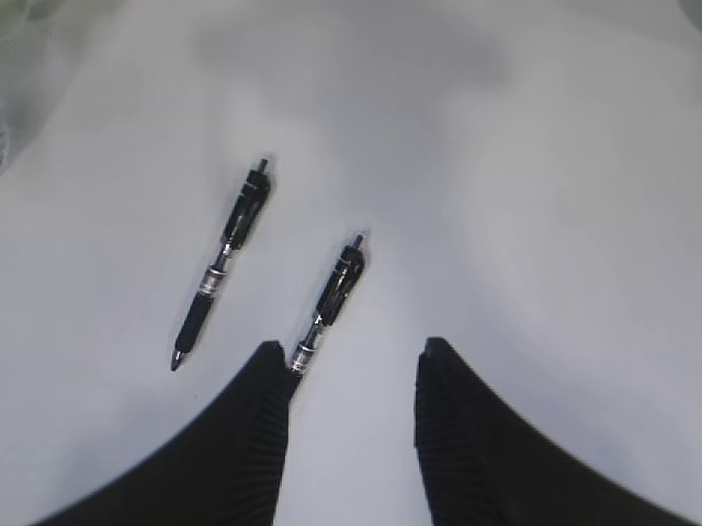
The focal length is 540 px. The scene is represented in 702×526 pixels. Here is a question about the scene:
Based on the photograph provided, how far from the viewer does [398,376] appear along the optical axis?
1.058 ft

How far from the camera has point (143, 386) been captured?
0.36 metres

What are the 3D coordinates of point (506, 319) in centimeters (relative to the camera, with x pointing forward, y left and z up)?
(30.5, -8.6, -4.3)

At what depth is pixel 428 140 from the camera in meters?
0.30

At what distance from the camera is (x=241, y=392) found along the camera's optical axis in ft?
0.30

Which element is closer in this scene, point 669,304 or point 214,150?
point 669,304

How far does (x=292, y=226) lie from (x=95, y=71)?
163mm

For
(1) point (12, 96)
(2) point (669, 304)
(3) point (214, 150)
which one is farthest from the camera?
(1) point (12, 96)

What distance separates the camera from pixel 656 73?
0.904 ft

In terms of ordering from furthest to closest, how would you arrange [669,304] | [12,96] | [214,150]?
1. [12,96]
2. [214,150]
3. [669,304]

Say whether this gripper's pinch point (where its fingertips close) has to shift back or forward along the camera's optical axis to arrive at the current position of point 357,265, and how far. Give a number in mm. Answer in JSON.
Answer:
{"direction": "forward", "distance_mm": 193}

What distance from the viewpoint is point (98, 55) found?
1.139ft

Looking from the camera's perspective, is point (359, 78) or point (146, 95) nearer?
point (359, 78)

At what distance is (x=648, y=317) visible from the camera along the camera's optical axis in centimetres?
28.8

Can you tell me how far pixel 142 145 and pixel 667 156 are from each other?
304 mm

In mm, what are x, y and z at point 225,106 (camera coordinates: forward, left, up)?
(331, 78, 83)

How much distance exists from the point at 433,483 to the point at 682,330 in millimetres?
240

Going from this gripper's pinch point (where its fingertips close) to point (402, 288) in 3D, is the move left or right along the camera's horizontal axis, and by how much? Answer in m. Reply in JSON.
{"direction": "right", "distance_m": 0.030}

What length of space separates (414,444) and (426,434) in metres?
0.23

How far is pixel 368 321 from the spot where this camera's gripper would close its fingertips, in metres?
0.20

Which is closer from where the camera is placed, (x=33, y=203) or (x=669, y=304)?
(x=669, y=304)

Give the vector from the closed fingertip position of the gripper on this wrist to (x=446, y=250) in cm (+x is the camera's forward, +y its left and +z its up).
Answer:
(18.7, -5.5, 2.1)

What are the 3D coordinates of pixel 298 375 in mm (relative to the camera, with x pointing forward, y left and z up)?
(328, 33, -81)

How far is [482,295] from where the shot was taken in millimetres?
306

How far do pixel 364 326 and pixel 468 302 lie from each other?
2.49 inches

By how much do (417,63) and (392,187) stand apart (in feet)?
0.23

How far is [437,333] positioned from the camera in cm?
31.5
